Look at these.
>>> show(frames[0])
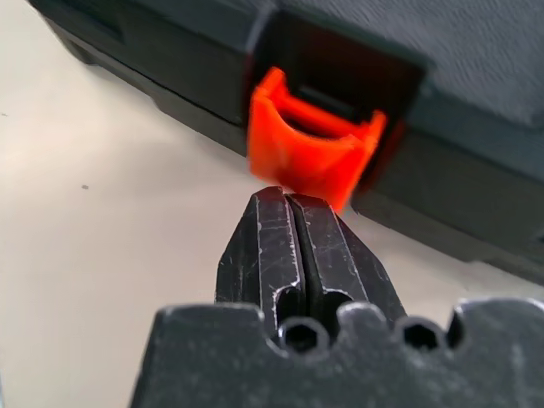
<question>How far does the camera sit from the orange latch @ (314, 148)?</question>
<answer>Roughly 0.086 meters from the viewpoint.</answer>
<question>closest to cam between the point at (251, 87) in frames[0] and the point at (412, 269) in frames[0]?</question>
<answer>It's the point at (251, 87) in frames[0].</answer>
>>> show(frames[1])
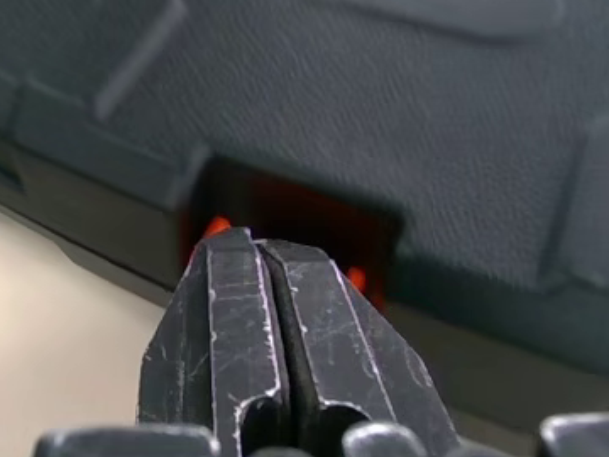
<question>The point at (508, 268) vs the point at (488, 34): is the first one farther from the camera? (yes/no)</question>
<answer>No.</answer>
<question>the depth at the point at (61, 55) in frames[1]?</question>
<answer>The point at (61, 55) in frames[1] sits about 0.132 meters away.</answer>
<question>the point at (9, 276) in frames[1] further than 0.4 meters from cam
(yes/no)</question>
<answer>No.</answer>
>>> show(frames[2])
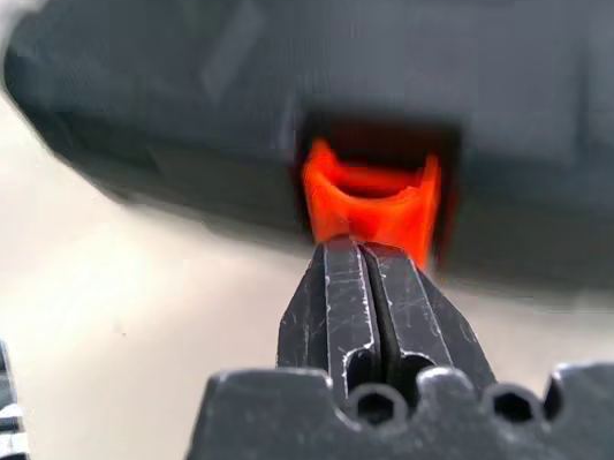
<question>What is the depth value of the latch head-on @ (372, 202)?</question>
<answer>That's 0.090 meters.</answer>
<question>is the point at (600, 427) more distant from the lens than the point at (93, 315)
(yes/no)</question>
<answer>No.</answer>
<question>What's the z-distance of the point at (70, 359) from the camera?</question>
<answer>Depth: 0.147 meters.</answer>
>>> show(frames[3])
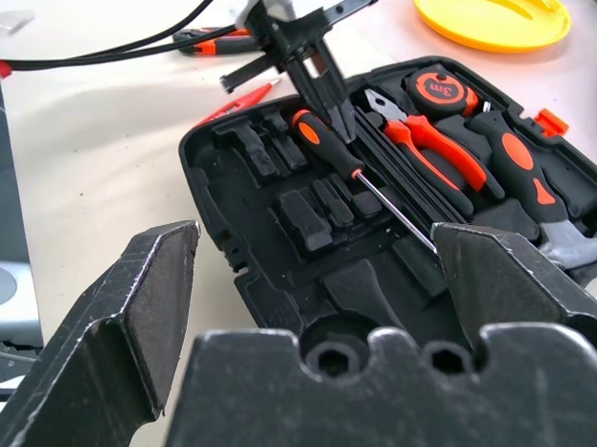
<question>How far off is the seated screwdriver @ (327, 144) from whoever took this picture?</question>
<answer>About 0.301 meters.</answer>
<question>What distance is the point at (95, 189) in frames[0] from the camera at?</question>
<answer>It's 0.136 meters away.</answer>
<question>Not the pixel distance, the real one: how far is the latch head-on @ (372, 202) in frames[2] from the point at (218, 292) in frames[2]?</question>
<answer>My estimate is 0.079 meters.</answer>
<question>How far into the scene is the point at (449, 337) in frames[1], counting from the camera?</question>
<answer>Estimated at 0.115 meters.</answer>
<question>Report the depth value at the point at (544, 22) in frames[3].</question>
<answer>Roughly 0.468 meters.</answer>
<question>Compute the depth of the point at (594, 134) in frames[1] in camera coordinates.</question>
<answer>Approximately 0.125 meters.</answer>
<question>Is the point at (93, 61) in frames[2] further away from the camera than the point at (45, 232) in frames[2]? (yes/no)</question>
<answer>No.</answer>
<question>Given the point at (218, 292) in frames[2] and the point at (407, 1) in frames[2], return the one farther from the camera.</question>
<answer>The point at (218, 292) in frames[2] is further.</answer>
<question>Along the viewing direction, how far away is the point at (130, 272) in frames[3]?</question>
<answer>Somewhere near 0.066 meters.</answer>
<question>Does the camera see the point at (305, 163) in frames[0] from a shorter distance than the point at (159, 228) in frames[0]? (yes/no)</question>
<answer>Yes.</answer>
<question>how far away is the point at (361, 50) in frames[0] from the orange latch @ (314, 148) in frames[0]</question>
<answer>Straight line: 0.023 meters.</answer>
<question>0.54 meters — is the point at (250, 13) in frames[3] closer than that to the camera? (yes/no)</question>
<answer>Yes.</answer>
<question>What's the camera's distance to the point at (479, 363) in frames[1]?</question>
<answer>It's roughly 0.117 meters from the lens.</answer>
